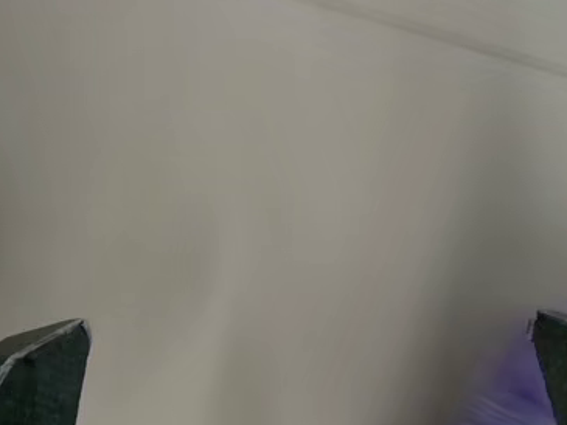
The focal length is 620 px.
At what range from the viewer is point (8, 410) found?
68mm

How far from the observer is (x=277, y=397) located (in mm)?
178

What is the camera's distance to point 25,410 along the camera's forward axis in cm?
7.2

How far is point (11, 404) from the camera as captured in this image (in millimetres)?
68

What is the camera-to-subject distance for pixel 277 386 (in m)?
0.179

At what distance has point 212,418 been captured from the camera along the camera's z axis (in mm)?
168

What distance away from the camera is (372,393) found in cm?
18.7

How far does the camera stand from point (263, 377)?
0.587ft

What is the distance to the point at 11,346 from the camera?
77 mm
